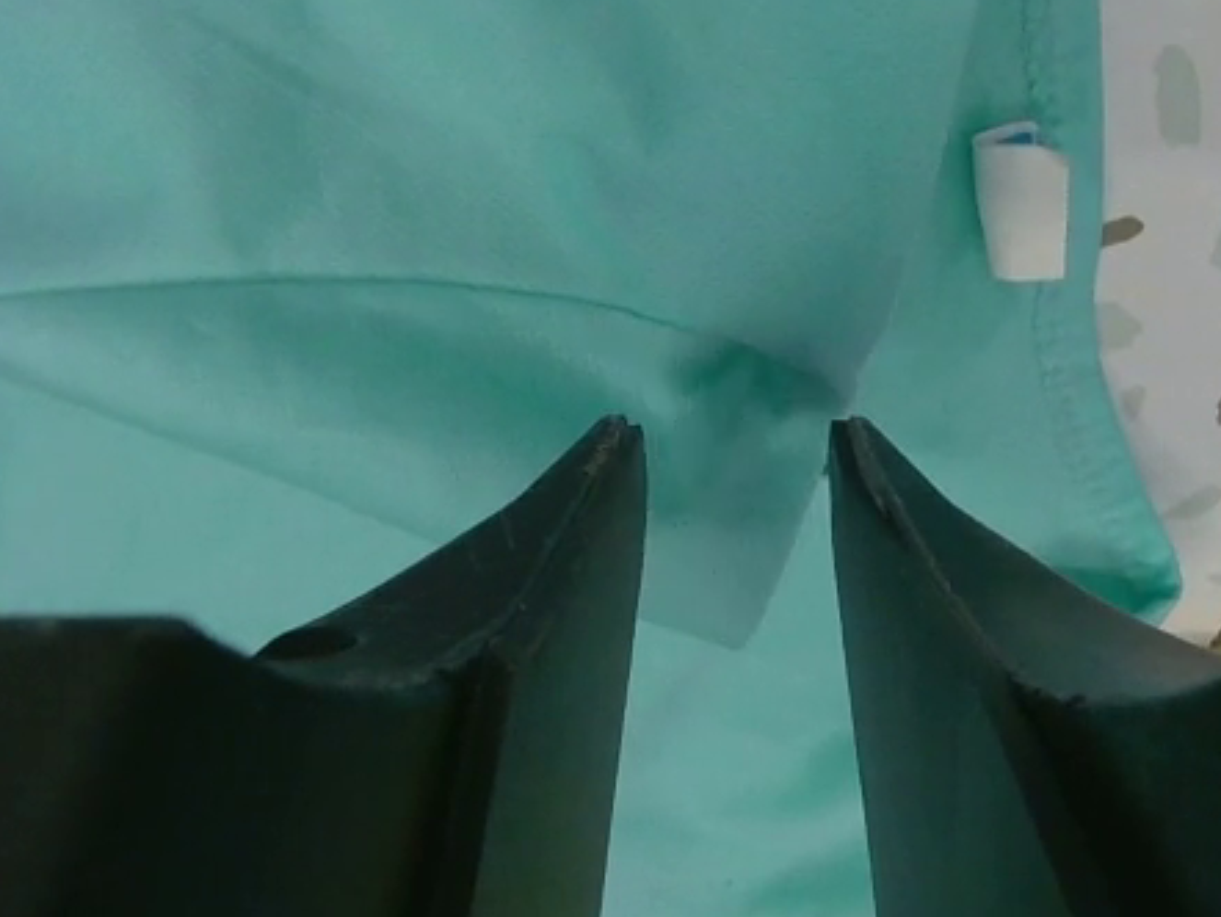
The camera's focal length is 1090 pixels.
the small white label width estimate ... 0.6 inches.
